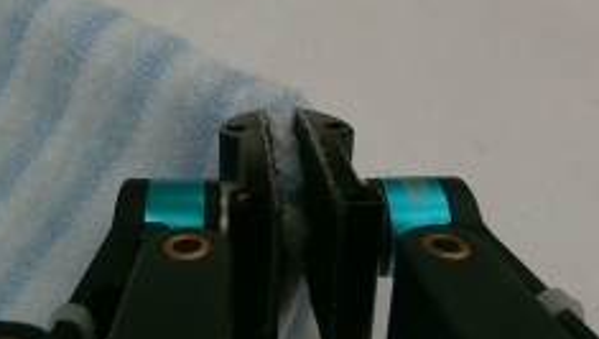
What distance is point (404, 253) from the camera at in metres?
~0.07 m.
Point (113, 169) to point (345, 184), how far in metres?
~0.06 m.
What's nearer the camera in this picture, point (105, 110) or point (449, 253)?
Point (449, 253).
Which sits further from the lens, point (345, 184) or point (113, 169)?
Point (113, 169).
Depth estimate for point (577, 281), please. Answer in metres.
~0.15 m.
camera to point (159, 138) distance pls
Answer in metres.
~0.12 m.
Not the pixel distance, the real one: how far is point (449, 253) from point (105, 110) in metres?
~0.08 m.
